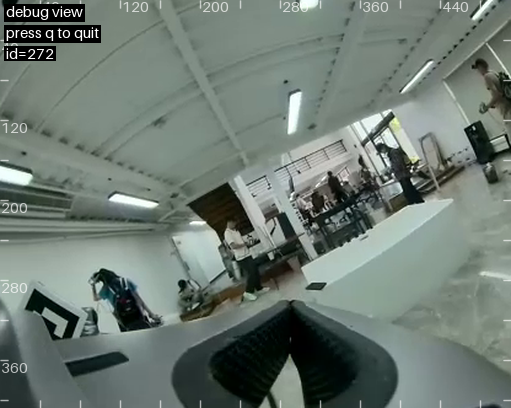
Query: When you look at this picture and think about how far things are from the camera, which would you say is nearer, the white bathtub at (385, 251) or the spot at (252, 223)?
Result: Between the white bathtub at (385, 251) and the spot at (252, 223), the lens is nearest to the white bathtub at (385, 251).
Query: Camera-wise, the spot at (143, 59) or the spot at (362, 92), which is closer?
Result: Depth-wise, of the spot at (143, 59) and the spot at (362, 92), the nearer is the spot at (143, 59).
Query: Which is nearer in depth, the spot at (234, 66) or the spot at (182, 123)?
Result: In the depth comparison of the spot at (234, 66) and the spot at (182, 123), the closer one is the spot at (234, 66).
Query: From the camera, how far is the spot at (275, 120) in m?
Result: The camera depth at the spot at (275, 120) is 3.32 meters.
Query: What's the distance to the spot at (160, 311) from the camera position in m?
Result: Looking through the camera, the spot at (160, 311) is about 3.65 meters away.
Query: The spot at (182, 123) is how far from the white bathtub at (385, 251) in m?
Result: The vector from the white bathtub at (385, 251) to the spot at (182, 123) has a length of 2.76 meters.
